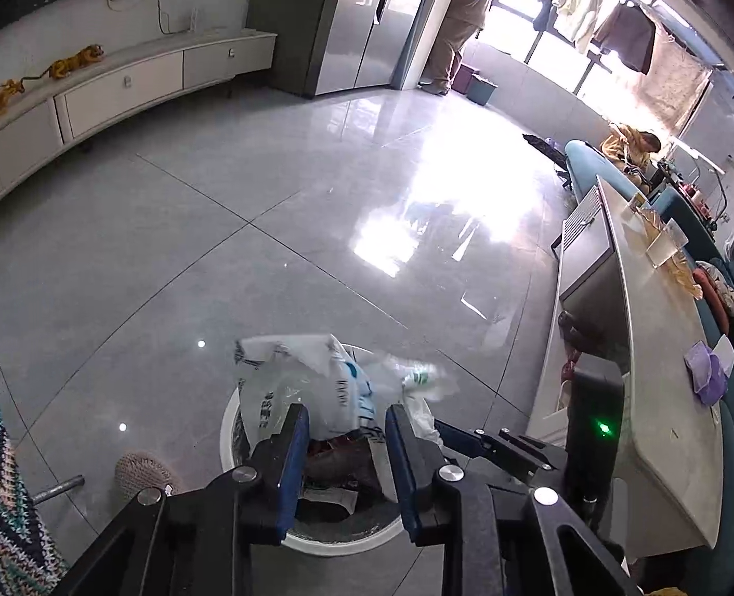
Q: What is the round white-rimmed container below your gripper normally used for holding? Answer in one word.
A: Trash
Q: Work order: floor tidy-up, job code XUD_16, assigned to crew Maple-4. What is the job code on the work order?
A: The job code is XUD_16.
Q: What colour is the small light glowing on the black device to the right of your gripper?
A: The small light is green.
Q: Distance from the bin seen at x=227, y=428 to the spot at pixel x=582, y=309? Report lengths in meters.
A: 0.85
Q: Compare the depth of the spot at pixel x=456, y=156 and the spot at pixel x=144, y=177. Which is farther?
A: spot at pixel x=456, y=156
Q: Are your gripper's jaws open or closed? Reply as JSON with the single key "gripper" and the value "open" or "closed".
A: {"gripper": "open"}
